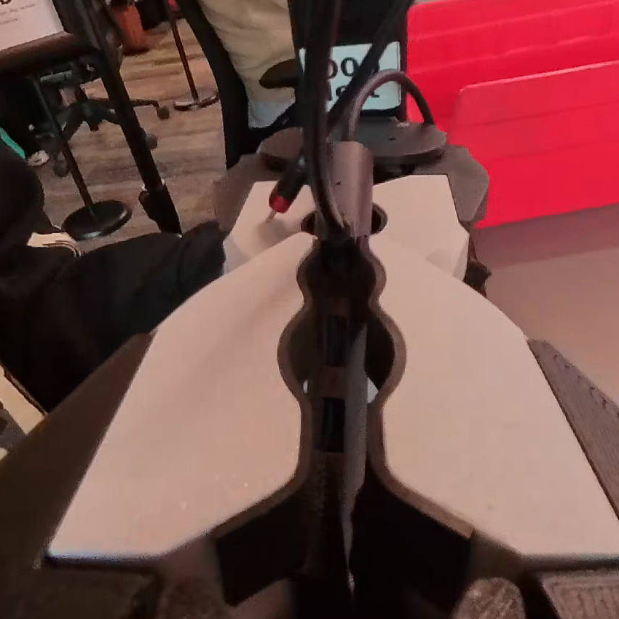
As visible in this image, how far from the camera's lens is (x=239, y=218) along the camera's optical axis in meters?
0.181

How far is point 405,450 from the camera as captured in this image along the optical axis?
0.251ft

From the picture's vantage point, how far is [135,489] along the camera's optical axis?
73 mm

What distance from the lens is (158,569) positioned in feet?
0.214

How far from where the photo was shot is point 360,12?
0.208 m

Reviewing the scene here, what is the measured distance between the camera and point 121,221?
2070mm

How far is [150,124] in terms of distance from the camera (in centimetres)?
286.3

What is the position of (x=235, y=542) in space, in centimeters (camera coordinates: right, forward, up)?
(-0.8, 6.9, -2.6)

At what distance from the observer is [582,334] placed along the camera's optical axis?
29.7 cm

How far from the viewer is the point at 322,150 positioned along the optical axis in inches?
4.60
